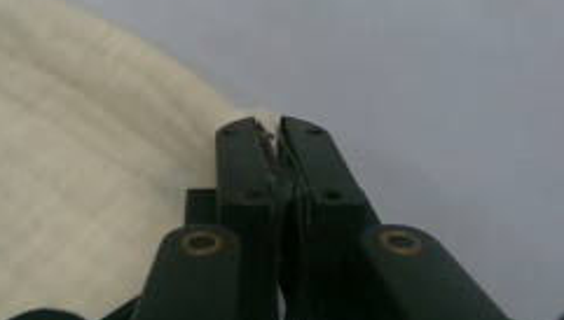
**Question:** What's the depth to point (x=22, y=59)? (Unit: m) Roughly is fine.
**Answer:** ~0.14 metres

**Question:** Which one is closer up, point (x=551, y=160) or point (x=296, y=255)?
**Answer:** point (x=296, y=255)

**Question:** Can you tell how far point (x=260, y=64) is from the camera? (Unit: m) Roughly is fine.
**Answer:** ~0.14 metres

**Question:** What distance is point (x=382, y=103) from the camera at? (Unit: m) Roughly is fine.
**Answer:** ~0.14 metres

**Question:** Give the depth of point (x=558, y=234) relative to the camera. (Unit: m) Roughly is fine.
**Answer:** ~0.13 metres

**Question:** I want to know how far point (x=8, y=120) is from the camera. (Unit: m) Roughly is fine.
**Answer:** ~0.12 metres

